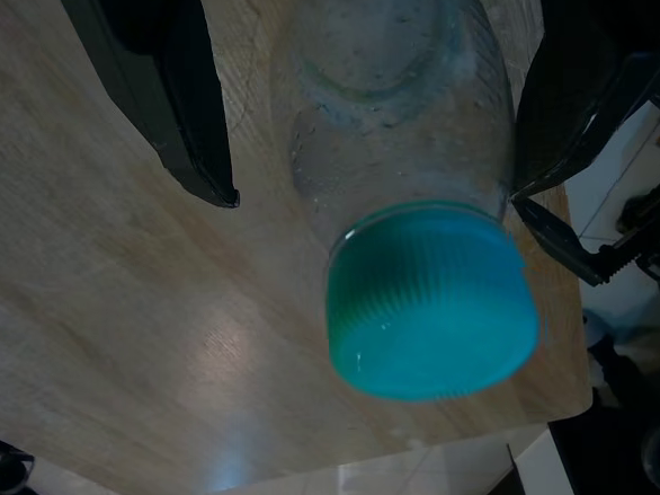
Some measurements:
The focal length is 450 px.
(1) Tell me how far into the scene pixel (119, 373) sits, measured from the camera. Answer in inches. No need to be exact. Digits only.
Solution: 18
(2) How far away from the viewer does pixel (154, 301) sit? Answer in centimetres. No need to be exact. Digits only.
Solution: 37
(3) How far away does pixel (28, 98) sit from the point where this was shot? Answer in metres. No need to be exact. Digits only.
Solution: 0.25
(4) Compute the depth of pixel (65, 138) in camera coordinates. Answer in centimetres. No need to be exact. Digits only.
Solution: 27
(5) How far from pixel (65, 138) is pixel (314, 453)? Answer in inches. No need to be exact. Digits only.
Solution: 19
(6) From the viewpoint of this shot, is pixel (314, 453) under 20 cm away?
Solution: no
